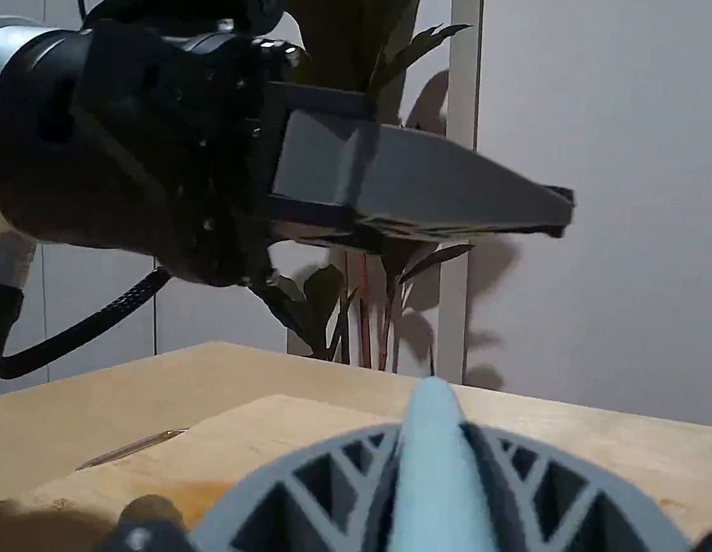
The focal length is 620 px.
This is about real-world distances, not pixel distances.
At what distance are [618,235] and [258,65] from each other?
4.975 feet

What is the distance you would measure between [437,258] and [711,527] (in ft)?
4.143

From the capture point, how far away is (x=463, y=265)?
1.734 metres

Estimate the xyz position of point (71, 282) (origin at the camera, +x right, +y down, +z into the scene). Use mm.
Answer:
(-1124, 28, 2492)

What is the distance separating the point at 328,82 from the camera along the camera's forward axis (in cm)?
144.2

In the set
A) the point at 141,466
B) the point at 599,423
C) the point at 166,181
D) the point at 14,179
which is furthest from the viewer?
the point at 599,423

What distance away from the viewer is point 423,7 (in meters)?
1.560

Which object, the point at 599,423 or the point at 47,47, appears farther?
the point at 599,423

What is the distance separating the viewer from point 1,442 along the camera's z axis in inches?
17.18

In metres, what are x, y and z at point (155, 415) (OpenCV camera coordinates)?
(-0.158, 0.110, 0.497)

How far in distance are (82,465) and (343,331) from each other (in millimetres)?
1224

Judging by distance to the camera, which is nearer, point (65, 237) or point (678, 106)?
point (65, 237)

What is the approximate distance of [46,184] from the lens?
18.9 centimetres

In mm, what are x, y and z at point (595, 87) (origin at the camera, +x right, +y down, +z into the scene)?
(617, -492, 1530)

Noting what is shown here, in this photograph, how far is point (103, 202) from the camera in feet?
0.613

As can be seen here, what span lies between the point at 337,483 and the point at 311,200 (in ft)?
0.312

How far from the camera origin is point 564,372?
1.649 m

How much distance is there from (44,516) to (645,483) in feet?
1.053

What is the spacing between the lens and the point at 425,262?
1548 mm

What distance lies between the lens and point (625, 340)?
1.549 meters

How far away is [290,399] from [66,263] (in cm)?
228.9

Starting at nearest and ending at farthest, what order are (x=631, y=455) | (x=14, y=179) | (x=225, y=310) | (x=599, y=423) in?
(x=14, y=179) → (x=631, y=455) → (x=599, y=423) → (x=225, y=310)

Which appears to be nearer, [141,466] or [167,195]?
[167,195]
